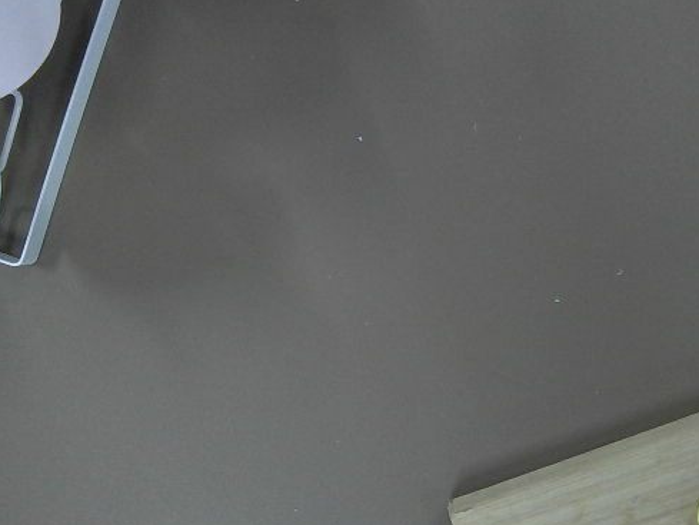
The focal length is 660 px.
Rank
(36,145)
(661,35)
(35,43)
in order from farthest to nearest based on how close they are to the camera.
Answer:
1. (36,145)
2. (661,35)
3. (35,43)

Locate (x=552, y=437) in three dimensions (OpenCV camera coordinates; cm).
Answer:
(10.9, 9.4, 35.1)

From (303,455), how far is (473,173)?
0.178 m

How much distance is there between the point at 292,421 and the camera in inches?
14.27

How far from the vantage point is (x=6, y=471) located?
37.7cm

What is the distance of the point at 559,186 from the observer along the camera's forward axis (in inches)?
13.53

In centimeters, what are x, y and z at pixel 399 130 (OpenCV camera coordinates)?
(2.6, -6.9, 34.9)

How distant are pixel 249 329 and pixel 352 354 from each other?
5.7cm

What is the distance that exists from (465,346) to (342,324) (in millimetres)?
67

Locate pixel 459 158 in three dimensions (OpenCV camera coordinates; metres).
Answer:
(0.058, -0.055, 0.347)

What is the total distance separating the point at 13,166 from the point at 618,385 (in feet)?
1.122

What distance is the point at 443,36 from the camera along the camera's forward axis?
34.4cm

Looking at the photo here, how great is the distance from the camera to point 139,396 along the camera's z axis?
36.9 cm

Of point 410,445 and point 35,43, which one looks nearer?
point 35,43

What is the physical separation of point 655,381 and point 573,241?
87 mm

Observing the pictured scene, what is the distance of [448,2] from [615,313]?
18.5 cm

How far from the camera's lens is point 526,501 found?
0.337 m

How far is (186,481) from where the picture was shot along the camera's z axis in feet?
1.211

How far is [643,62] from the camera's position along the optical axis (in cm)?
33.6

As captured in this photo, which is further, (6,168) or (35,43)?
(6,168)

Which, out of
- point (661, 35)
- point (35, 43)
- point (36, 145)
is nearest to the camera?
point (35, 43)

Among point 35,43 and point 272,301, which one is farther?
point 272,301

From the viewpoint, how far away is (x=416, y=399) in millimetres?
356
